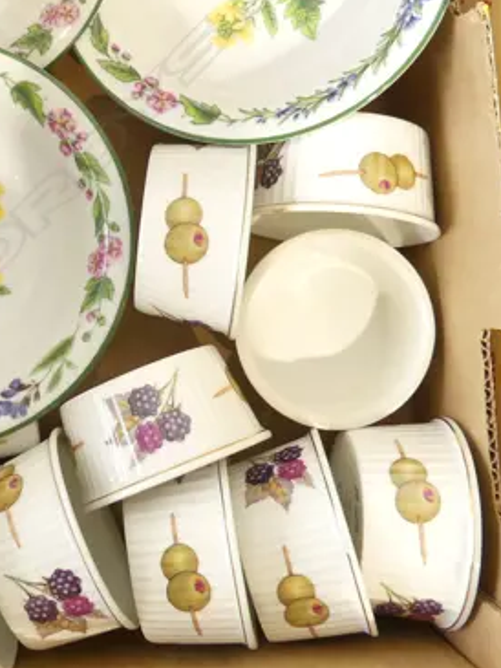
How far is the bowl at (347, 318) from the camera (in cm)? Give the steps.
Opposite edges: (234, 329), (436, 329)
True span ~ 8.8 cm
Span in pixels = 436 - 234 = 202 px
Focal length ~ 1320 px
Distance from the camera = focal length * true span / span in pixels = 1320 * 8.8 / 202 = 57.5 cm
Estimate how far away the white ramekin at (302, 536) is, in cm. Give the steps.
Opposite edges: (267, 450), (321, 638)
True span ~ 7.9 cm
Span in pixels = sqrt((321 - 267)**2 + (638 - 450)**2) = 196 px
Distance from the camera = focal length * true span / span in pixels = 1320 * 7.9 / 196 = 53.2 cm
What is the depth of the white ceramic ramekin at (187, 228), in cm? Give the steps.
Opposite edges: (203, 146), (186, 322)
True span ~ 7.3 cm
Span in pixels = sqrt((203 - 186)**2 + (322 - 146)**2) = 177 px
Distance from the camera = focal length * true span / span in pixels = 1320 * 7.3 / 177 = 54.4 cm
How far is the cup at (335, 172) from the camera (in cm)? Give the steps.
Opposite edges: (255, 180), (432, 180)
True span ~ 7.4 cm
Span in pixels = 432 - 255 = 177 px
Distance from the camera = focal length * true span / span in pixels = 1320 * 7.4 / 177 = 55.2 cm
